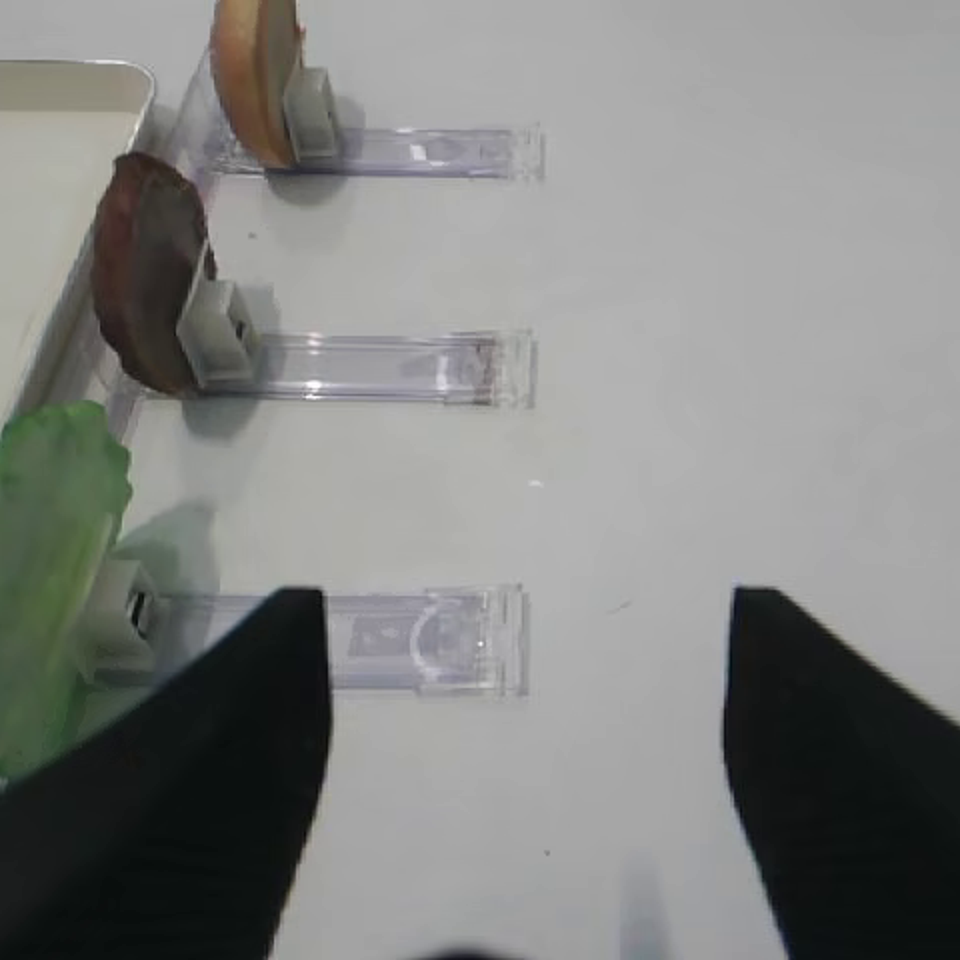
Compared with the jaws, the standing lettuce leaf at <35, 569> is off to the left.
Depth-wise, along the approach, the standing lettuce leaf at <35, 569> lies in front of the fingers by 0.15 m.
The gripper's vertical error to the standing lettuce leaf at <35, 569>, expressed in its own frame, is 0.07 m down.
